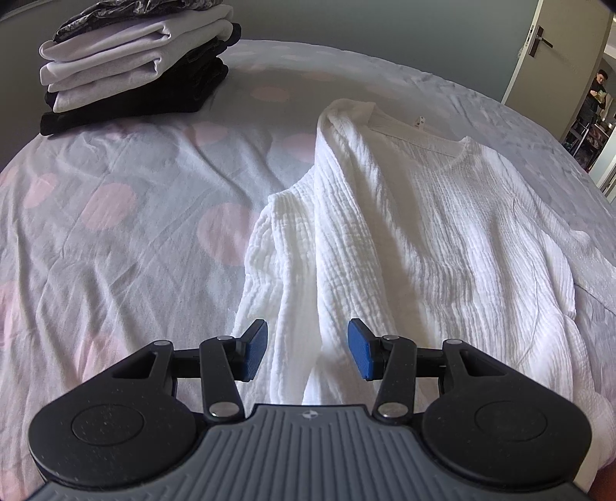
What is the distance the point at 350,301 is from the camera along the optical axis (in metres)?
0.19

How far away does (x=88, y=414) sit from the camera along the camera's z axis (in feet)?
0.15

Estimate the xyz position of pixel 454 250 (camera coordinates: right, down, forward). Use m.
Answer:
(0.156, -0.008, 0.282)

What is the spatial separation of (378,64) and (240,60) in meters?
0.48

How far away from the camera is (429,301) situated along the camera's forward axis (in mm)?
237

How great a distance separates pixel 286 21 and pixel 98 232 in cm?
181.2

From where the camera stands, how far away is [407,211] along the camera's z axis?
306 millimetres

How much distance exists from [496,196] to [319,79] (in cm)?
45.0

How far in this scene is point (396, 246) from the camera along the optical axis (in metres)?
0.25

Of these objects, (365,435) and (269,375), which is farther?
(269,375)

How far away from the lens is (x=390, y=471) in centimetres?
4.1

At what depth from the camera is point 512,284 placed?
26.9 centimetres

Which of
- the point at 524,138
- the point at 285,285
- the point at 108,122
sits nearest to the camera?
the point at 285,285

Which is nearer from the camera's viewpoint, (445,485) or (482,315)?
(445,485)

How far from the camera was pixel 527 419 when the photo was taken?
0.149 ft

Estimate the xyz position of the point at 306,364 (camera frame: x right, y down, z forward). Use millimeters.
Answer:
(-2, 71, 183)

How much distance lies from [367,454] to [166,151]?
15.01 inches
